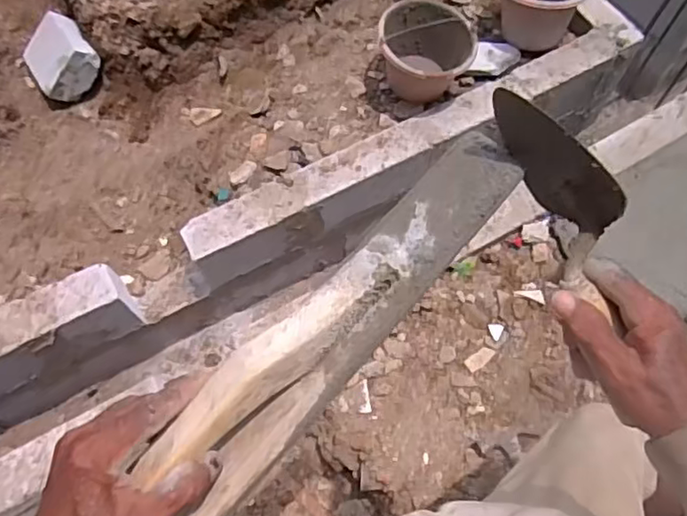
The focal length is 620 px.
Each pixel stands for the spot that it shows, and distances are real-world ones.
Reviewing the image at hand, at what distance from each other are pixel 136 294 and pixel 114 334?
11.7 cm

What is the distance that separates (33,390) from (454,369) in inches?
38.72

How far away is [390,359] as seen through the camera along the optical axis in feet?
4.347

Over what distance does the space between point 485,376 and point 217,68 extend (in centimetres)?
124.3

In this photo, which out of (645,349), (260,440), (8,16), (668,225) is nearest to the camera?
(645,349)

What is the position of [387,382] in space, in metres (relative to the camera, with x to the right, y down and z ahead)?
(0.093, 0.258, 1.306)

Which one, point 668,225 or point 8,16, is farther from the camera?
point 8,16

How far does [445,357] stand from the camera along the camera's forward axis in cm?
132.8

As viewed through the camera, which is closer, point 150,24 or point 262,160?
point 262,160

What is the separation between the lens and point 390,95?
1631 millimetres

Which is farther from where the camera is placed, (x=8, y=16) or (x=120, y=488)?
(x=8, y=16)

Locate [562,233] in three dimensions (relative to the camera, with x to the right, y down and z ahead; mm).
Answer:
(515, -58, 1424)

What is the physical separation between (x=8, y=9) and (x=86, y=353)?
131.1 cm

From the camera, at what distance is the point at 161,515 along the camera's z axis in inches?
15.77

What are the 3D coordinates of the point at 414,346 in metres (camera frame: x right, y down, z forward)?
(0.155, 0.190, 1.338)

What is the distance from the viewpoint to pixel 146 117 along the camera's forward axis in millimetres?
1912

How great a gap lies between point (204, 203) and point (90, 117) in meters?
0.582

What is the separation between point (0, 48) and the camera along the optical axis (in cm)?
200.8

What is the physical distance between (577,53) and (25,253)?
1487 mm

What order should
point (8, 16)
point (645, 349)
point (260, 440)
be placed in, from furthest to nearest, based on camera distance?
point (8, 16)
point (260, 440)
point (645, 349)

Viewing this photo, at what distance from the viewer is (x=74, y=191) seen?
5.819ft

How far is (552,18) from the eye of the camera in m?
1.607

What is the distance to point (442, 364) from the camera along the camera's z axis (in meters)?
1.322
